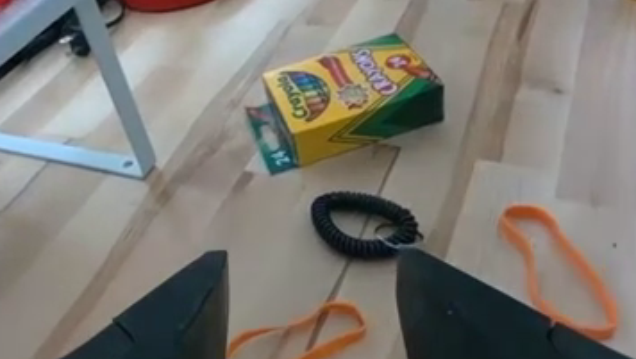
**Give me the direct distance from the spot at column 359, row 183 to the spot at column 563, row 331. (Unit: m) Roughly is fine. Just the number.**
0.26

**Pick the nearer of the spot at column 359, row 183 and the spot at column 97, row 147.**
spot at column 359, row 183

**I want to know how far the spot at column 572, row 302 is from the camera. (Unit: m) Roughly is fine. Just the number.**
0.27

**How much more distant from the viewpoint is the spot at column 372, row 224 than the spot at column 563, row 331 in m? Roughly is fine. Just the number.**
0.24

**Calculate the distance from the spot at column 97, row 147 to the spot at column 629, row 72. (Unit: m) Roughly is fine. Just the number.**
0.35

